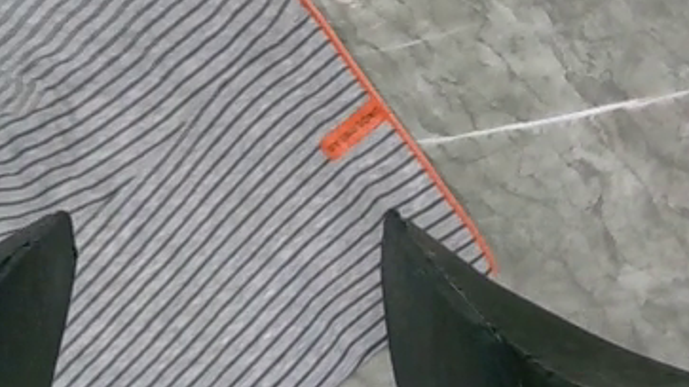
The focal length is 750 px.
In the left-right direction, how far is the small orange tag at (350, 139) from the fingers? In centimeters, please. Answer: I'd say 5 cm to the right.
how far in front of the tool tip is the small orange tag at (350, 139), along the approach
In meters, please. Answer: 0.11 m more.
